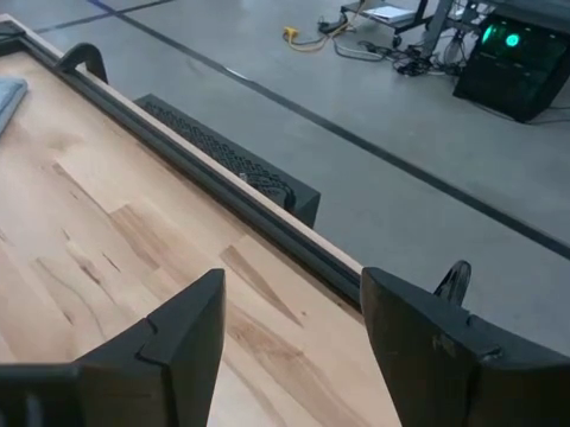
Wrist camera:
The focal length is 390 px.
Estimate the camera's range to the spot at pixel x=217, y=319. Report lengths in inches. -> 3.5in.
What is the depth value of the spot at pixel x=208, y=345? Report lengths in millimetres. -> Around 81mm.
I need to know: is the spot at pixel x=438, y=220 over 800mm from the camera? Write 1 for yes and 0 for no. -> 1
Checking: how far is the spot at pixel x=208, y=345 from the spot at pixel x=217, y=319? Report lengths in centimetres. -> Straight line: 0.9cm.
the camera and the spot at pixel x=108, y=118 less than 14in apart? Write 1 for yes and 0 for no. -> 0
